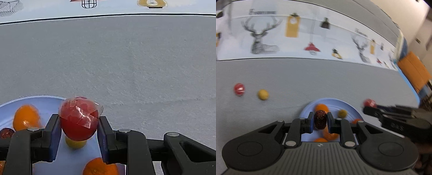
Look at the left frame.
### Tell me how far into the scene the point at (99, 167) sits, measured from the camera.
20.8 centimeters.

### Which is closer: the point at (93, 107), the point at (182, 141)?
The point at (182, 141).

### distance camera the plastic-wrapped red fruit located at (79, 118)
14.2 centimeters.

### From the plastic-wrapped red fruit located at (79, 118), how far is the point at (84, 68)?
20.0 centimeters.

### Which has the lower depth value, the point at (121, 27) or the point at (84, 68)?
The point at (84, 68).

